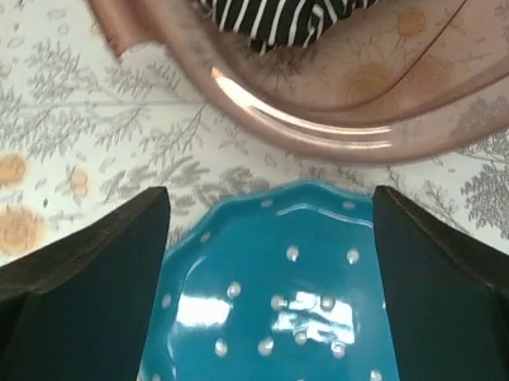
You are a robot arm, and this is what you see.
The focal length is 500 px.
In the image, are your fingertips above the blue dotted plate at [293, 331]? Yes.
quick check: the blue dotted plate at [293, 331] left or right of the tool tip Right.
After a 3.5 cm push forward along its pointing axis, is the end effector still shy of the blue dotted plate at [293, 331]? No.
